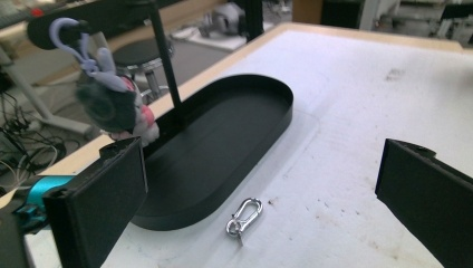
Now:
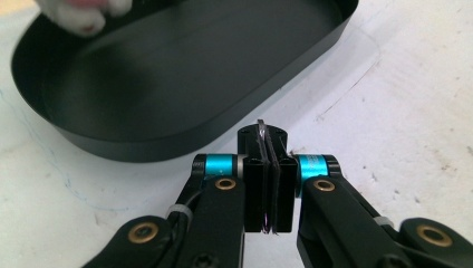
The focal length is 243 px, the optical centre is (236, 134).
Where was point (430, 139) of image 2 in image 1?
[361, 171]
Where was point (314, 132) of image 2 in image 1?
[282, 186]
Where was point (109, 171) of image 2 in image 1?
[162, 237]
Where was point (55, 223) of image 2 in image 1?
out of view
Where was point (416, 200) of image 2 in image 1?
[357, 213]
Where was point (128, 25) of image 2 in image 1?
[158, 149]
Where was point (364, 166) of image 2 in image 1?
[318, 200]
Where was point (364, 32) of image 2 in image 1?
[307, 113]
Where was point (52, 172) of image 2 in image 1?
[130, 245]
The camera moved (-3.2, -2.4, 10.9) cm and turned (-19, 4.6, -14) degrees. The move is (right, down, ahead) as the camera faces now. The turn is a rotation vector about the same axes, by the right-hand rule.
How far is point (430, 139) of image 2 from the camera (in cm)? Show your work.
Match in image 1: (361, 171)
Lens distortion: small
Corrected for the turn = (361, 171) rotated by (19, -4.6, 14) degrees = (333, 116)
Disparity in x = 333 - 430 = -97 px
Pixels from centre = 333 - 236 = 97 px
Depth = (focal length * move right - pixels from centre * move ahead) / disparity = (243 * (-3.2) - 97 * 10.9) / (-97) = (-777.6 - 1057.3) / (-97) = -1834.9 / (-97) = 18.9 cm
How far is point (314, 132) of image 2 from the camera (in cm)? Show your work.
Match in image 1: (282, 186)
Lens distortion: small
Corrected for the turn = (282, 186) rotated by (19, -4.6, 14) degrees = (258, 112)
Disparity in x = 258 - 314 = -56 px
Pixels from centre = 258 - 236 = 22 px
Depth = (focal length * move right - pixels from centre * move ahead) / disparity = (243 * (-3.2) - 22 * 10.9) / (-56) = (-777.6 - 239.8) / (-56) = -1017.4 / (-56) = 18.2 cm
